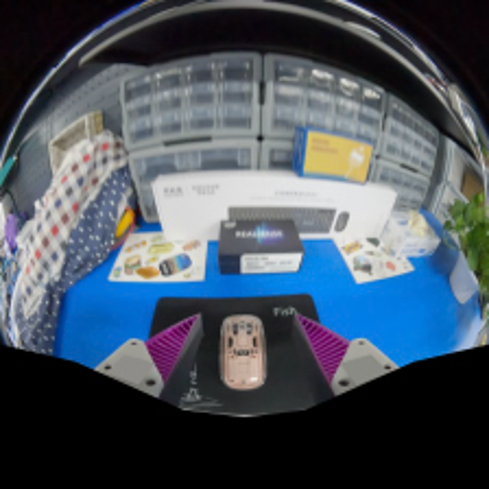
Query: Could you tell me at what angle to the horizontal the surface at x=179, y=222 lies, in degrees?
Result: 88°.
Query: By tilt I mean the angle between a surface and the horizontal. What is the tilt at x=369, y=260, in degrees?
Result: 1°.
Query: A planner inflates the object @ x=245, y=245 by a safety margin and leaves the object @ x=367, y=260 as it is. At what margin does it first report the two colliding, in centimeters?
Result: 11.3 cm.
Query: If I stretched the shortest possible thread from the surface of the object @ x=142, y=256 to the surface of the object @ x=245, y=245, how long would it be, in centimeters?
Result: 3.2 cm.
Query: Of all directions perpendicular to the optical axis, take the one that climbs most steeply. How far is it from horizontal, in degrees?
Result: 48°.
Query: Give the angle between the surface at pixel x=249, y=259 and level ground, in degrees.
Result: 87°.
